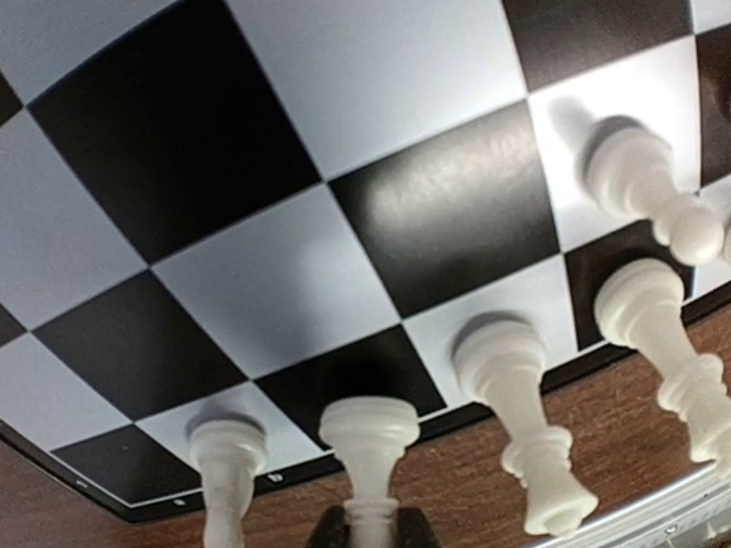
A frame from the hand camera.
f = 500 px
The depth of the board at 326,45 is 5.8 cm.
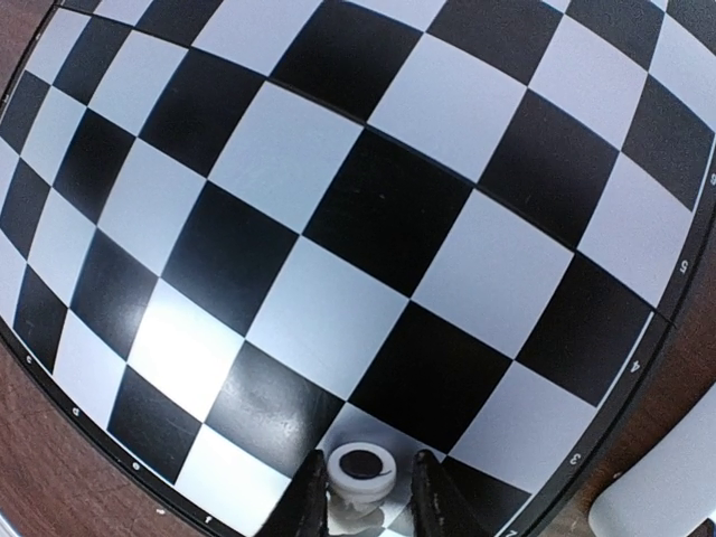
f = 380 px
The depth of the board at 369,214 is 9.3 cm.
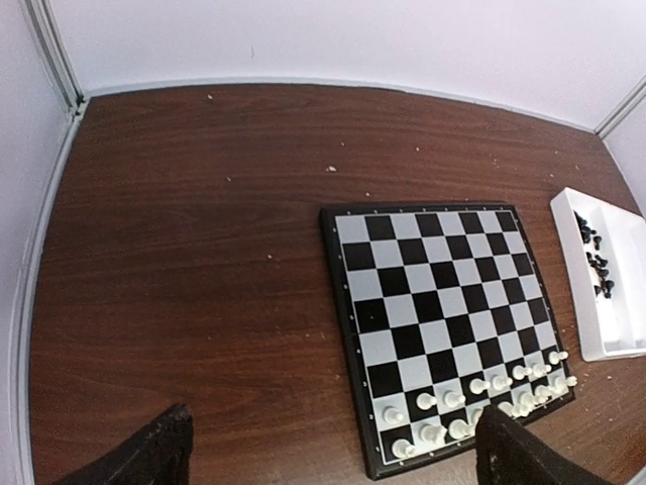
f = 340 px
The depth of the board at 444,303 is 34.8 cm.
